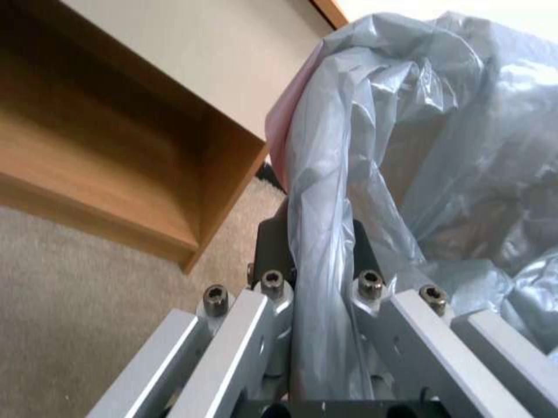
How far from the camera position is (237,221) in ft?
2.419

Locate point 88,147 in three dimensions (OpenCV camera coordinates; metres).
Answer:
(-0.313, -0.076, 0.464)

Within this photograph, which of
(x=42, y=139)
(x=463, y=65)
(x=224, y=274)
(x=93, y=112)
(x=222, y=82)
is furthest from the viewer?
(x=224, y=274)

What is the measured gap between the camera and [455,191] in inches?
6.58

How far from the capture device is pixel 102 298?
17.14 inches

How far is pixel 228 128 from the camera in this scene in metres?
0.551

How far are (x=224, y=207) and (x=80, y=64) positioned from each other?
360 millimetres

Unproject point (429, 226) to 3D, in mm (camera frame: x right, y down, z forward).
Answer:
(96, 8, 180)

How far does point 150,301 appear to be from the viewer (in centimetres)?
48.3

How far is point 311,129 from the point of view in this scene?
0.365 feet

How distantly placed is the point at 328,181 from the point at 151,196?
46.8cm

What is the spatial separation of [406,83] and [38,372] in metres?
0.460

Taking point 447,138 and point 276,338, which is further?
point 447,138

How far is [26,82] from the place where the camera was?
0.444 m

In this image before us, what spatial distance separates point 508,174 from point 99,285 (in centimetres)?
50.9

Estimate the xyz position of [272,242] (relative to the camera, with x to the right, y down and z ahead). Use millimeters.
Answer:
(-2, 10, 117)

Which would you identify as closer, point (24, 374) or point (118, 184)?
point (24, 374)

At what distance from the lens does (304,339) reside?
9.2 cm

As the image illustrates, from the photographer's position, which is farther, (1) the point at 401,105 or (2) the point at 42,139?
(2) the point at 42,139

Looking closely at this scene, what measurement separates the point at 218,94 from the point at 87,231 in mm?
292

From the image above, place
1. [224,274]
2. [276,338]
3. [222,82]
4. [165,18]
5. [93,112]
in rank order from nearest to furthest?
[276,338] < [165,18] < [222,82] < [93,112] < [224,274]

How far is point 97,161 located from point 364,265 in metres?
0.491

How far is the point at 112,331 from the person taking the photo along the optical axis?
0.424m
